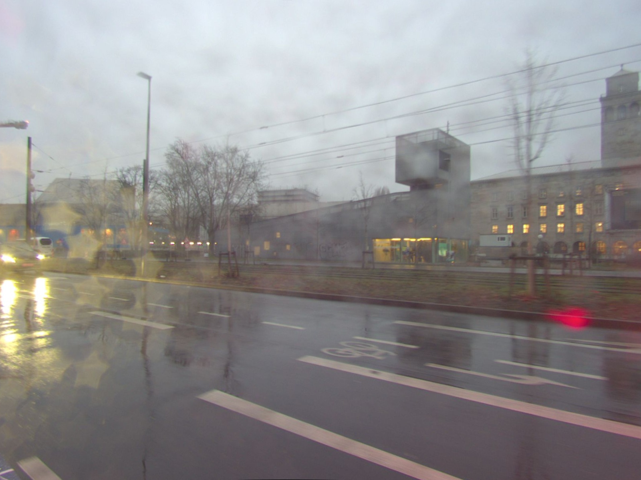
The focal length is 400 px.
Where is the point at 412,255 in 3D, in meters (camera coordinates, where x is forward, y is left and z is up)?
(37.23, -8.31, -1.37)

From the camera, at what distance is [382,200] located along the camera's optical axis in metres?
44.9

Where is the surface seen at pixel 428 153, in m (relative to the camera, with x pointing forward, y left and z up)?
(41.86, -11.00, 8.66)

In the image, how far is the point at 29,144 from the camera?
30.2 meters

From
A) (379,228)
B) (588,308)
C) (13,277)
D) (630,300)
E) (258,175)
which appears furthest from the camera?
(258,175)

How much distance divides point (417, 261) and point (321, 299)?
28145 millimetres

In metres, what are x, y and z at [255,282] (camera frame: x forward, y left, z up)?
(14.08, 2.31, -1.47)

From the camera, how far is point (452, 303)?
909 centimetres

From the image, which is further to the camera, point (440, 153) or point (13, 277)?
point (440, 153)

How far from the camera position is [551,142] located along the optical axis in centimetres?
991

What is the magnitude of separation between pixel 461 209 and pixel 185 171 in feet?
134

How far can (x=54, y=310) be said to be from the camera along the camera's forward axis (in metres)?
8.68

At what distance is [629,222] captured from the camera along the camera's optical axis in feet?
148

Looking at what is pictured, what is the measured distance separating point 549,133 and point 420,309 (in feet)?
16.5

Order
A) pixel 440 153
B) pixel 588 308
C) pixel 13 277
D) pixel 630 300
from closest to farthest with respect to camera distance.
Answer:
1. pixel 588 308
2. pixel 630 300
3. pixel 13 277
4. pixel 440 153

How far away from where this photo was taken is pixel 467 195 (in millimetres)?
47702

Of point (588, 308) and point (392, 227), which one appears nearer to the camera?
point (588, 308)

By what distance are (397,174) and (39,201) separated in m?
33.2

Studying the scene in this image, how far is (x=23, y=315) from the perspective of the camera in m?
8.16

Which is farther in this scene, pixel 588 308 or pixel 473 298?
pixel 473 298

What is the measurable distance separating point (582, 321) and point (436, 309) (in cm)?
254

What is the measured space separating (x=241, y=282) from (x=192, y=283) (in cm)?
171

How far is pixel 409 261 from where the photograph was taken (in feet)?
122
